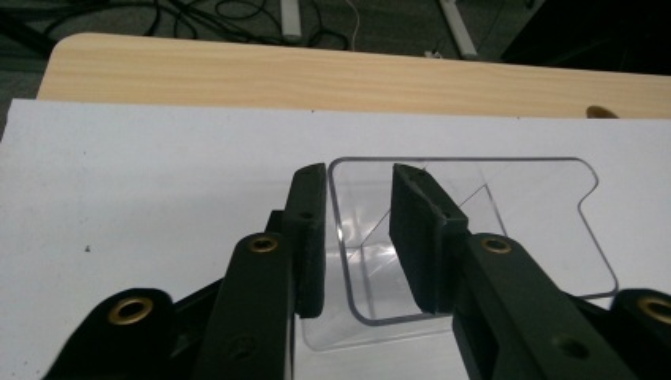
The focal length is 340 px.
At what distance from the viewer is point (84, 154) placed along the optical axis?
0.716 ft

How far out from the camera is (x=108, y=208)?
0.672 ft

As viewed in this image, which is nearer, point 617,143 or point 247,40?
point 617,143

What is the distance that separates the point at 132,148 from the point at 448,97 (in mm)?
285

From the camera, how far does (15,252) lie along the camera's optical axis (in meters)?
0.183

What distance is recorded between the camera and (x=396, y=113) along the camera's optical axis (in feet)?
0.969

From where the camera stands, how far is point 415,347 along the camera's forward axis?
0.204 metres

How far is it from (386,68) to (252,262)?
32.0 centimetres

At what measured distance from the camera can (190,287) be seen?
0.194 m

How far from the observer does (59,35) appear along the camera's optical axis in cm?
107.5

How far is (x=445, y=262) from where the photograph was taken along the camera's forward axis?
8.0cm

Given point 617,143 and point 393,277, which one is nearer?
point 393,277

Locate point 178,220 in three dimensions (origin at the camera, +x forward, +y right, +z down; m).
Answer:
(0.211, -0.097, 0.019)

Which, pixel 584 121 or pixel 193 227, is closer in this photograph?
pixel 193 227

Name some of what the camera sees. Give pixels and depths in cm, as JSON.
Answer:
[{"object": "organiser", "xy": [507, 214], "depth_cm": 26.6}]

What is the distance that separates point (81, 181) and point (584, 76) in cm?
51.8

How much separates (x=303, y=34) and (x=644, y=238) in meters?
1.258

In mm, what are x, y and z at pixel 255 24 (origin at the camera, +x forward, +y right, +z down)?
(1286, -301, -623)
